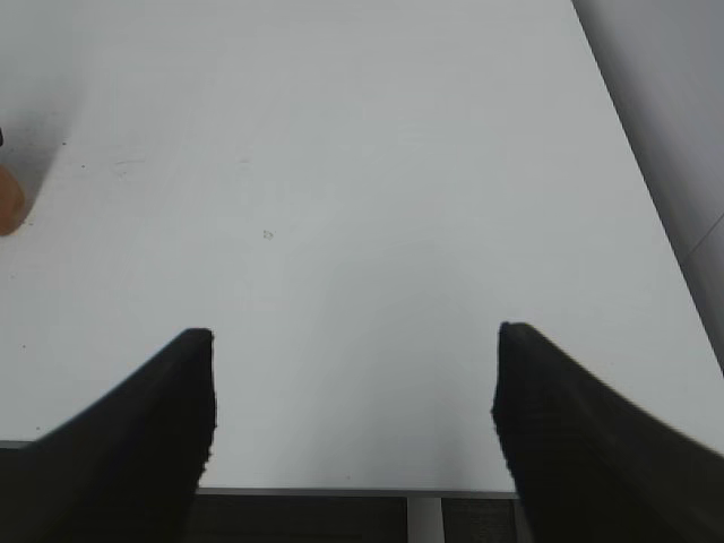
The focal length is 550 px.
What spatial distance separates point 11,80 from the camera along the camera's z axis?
514 mm

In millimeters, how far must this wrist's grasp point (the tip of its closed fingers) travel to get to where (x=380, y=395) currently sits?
236

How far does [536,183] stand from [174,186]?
293mm

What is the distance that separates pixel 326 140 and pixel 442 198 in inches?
4.53

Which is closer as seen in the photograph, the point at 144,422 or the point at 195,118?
the point at 144,422

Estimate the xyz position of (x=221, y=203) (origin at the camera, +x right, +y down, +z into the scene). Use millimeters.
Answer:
(-112, -38, 435)

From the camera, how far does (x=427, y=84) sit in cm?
52.9

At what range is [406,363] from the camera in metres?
0.360

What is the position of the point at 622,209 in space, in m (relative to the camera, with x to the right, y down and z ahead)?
(0.205, -0.033, 0.443)

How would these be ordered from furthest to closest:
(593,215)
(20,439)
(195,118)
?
(195,118), (593,215), (20,439)

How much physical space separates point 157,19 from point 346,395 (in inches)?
17.65

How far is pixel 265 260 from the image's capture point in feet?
1.326

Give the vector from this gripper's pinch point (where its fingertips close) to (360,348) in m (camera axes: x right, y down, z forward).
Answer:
(-0.001, 0.039, 0.245)

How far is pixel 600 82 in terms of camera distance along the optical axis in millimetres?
535

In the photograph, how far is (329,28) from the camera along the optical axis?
576 mm

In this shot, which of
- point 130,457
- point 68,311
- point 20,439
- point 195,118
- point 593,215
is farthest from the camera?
point 195,118

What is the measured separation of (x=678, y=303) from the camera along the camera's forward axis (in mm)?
394

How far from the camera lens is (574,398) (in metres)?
0.087

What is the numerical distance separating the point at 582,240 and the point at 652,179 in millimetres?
123

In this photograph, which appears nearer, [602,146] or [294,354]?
[294,354]

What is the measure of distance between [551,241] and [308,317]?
19.3cm

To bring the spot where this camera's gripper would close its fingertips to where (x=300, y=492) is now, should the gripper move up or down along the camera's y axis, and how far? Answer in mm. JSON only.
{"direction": "down", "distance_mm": 111}

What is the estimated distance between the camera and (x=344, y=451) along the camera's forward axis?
32.7cm

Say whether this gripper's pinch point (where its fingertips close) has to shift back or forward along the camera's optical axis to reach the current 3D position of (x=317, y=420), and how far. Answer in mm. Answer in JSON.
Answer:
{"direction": "forward", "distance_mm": 216}

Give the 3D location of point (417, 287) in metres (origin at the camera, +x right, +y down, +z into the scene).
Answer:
(0.038, 0.026, 0.394)

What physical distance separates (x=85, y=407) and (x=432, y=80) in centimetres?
39.7
